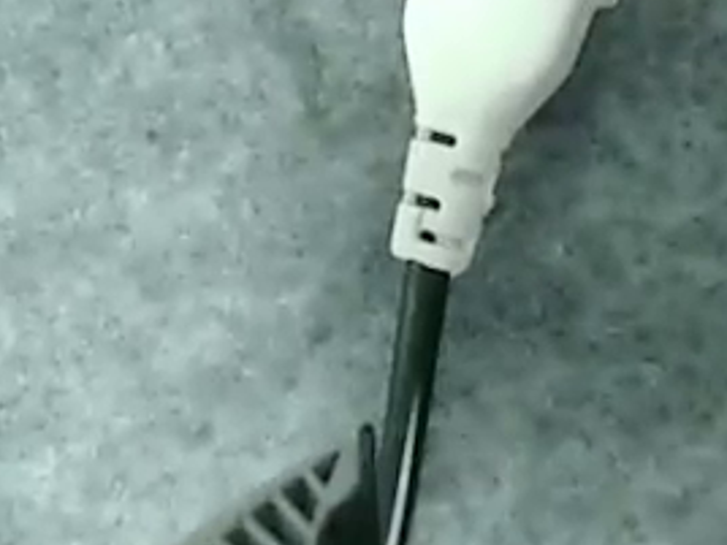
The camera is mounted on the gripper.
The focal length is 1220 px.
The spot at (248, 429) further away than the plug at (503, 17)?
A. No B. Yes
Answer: B
